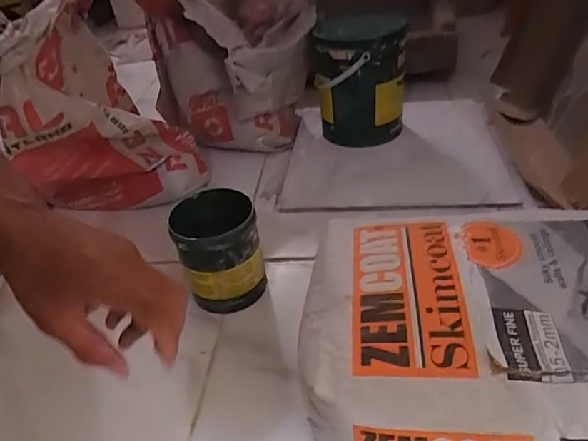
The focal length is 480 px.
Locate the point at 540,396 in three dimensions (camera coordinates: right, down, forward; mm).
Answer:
(202, 144, 391)

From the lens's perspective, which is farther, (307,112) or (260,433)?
(307,112)

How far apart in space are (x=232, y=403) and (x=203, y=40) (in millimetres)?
633

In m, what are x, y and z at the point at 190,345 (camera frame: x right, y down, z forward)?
(-0.130, 0.157, 0.598)

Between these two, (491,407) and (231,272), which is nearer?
(491,407)

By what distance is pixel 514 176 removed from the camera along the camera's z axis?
0.799 m

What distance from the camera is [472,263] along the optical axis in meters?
0.498

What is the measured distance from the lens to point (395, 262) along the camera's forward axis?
500 mm

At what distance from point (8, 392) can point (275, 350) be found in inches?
12.83

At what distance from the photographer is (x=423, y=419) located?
0.395m

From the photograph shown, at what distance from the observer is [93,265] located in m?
0.317

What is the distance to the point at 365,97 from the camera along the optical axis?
87.2 centimetres

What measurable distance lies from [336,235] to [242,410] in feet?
0.729

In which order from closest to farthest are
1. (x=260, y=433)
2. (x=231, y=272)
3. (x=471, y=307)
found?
1. (x=471, y=307)
2. (x=260, y=433)
3. (x=231, y=272)

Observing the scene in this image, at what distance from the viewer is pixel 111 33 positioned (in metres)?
2.012

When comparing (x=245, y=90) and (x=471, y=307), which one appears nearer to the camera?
(x=471, y=307)

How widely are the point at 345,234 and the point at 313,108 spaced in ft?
1.849

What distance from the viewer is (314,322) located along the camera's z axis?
48.9cm

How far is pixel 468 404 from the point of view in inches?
15.45

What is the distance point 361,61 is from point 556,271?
48.3 cm

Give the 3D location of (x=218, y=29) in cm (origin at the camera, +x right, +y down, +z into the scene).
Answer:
(-12.8, -32.4, 80.9)

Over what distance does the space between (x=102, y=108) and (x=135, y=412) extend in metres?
0.443

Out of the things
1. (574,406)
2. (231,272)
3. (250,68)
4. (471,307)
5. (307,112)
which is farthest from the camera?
(307,112)
